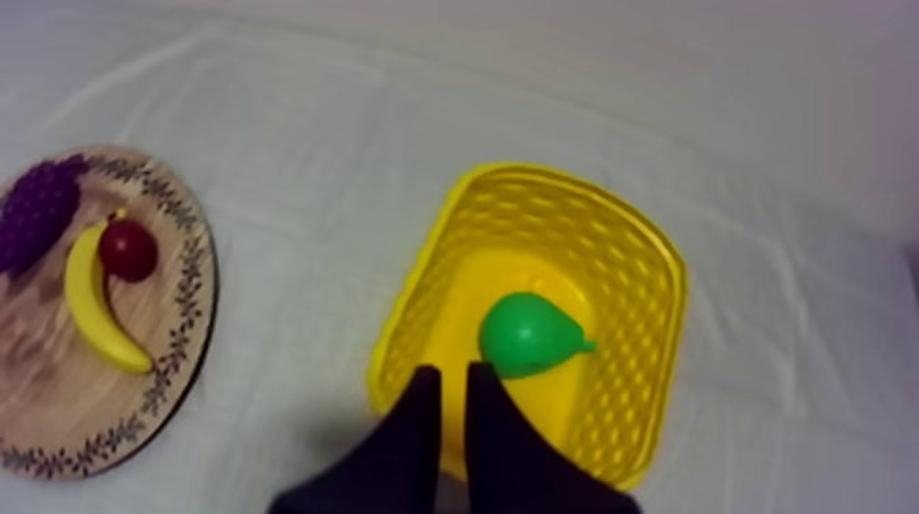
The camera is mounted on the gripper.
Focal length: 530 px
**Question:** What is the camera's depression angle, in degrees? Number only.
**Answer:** 63

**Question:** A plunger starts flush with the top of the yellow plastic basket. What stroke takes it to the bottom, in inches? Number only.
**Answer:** 4

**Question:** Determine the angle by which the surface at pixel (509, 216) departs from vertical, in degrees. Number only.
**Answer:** 7

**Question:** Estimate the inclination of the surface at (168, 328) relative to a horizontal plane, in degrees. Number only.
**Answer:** 9

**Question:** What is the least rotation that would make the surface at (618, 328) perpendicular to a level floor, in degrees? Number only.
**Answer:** 18

